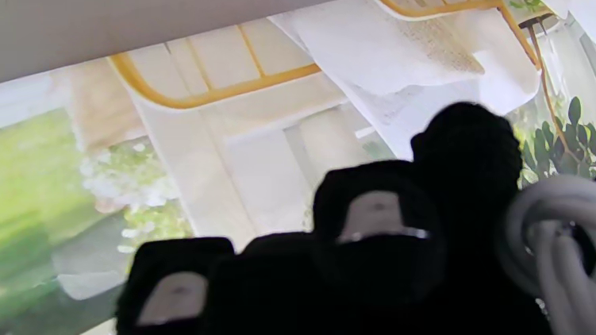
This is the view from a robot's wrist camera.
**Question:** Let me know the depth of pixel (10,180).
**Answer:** Somewhere near 364 millimetres.

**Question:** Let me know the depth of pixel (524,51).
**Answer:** Somewhere near 570 millimetres.

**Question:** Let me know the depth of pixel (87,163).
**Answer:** Somewhere near 379 millimetres.

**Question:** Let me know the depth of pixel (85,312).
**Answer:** Somewhere near 356 millimetres.

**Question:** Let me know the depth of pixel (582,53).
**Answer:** Somewhere near 641 millimetres.

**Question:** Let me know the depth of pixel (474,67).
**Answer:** Somewhere near 528 millimetres.

